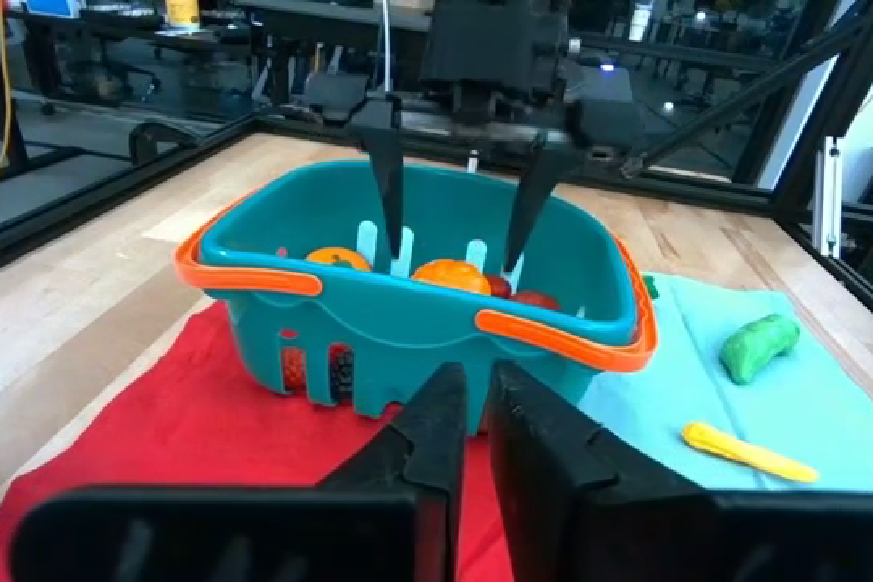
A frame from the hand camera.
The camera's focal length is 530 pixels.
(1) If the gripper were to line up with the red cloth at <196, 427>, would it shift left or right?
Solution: My answer: left.
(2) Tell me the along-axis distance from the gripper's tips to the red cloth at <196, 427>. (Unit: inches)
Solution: About 5.3 in.
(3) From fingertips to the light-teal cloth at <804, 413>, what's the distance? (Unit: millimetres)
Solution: I'd put it at 342 mm.
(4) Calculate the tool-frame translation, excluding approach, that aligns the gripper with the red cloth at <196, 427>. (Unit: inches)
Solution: The alignment correction needed for the red cloth at <196, 427> in the gripper's frame is 5.2 in to the left and 4.0 in down.
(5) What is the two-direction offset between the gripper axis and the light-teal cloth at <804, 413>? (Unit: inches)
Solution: It's 9.4 in to the right and 5.3 in down.
